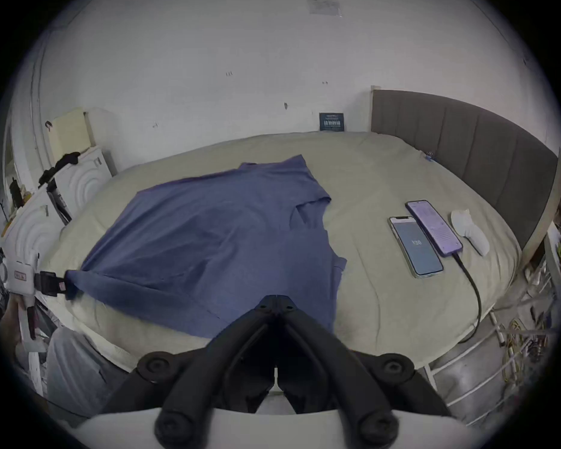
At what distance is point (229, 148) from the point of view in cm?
81.4

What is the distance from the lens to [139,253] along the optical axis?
0.918 feet

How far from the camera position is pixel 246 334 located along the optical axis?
67 mm

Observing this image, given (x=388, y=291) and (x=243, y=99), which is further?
(x=243, y=99)

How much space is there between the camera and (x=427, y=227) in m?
0.27

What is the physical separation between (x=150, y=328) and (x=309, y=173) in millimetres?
487

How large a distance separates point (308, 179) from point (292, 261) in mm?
254

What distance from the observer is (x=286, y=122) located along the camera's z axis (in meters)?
1.02

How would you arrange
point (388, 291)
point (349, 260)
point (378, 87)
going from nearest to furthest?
point (388, 291)
point (349, 260)
point (378, 87)

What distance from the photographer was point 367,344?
15.4 centimetres

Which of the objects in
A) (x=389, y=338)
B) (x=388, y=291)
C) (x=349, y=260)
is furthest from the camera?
(x=349, y=260)

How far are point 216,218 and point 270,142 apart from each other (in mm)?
607

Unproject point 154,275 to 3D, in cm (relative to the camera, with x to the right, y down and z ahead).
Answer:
(-22.5, 9.2, 24.2)

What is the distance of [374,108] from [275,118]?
0.67 meters

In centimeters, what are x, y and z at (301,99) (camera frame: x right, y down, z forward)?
(14.1, -81.4, 92.1)

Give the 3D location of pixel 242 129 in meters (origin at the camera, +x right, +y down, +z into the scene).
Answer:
(-0.258, -0.649, 1.032)

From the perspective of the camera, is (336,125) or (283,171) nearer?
(283,171)

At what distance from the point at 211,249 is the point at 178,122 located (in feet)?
3.89

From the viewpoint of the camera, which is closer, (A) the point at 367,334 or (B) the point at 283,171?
(A) the point at 367,334

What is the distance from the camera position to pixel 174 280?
0.23m

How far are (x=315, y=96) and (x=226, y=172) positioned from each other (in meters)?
0.89

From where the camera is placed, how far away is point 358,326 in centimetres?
17.5

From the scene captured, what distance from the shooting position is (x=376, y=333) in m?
0.16
